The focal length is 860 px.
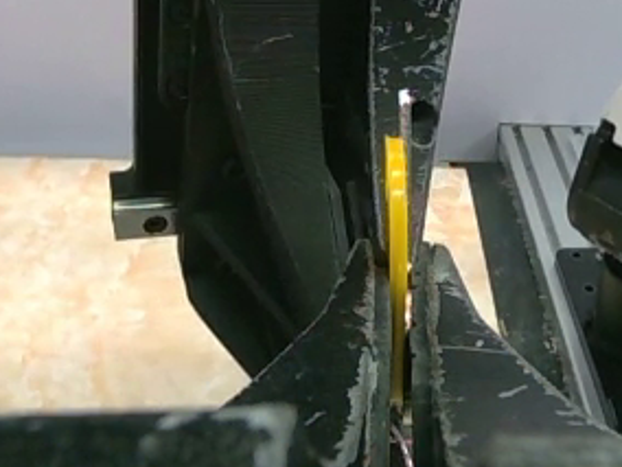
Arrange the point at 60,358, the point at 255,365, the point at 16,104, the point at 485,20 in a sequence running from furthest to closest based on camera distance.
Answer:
the point at 16,104, the point at 485,20, the point at 60,358, the point at 255,365

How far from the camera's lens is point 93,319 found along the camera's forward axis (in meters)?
0.587

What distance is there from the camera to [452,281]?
123mm

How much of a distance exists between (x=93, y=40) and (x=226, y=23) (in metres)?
0.665

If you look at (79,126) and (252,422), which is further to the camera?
(79,126)

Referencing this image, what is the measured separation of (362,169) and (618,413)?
0.379 meters

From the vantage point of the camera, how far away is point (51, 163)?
75.6 cm

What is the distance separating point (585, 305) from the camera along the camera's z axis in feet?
1.878

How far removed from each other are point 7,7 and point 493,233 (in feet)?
1.542

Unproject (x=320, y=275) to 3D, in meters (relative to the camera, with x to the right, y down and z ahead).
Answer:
(0.002, 0.008, 0.170)

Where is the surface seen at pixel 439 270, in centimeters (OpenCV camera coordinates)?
(2.0, 0.6, 12.9)

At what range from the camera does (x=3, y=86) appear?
2.673 feet

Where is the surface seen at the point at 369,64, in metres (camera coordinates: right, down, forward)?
(0.012, -0.034, 0.171)

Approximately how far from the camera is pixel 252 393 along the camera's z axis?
3.50 inches

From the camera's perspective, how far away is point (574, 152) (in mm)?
762

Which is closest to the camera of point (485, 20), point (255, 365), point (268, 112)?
point (268, 112)

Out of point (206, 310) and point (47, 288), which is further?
point (47, 288)

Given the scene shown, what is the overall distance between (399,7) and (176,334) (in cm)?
43.2

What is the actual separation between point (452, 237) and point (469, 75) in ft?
0.654

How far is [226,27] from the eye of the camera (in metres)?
0.160

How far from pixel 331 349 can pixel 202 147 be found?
0.329 ft

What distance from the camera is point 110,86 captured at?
31.83 inches

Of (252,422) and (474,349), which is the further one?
(474,349)
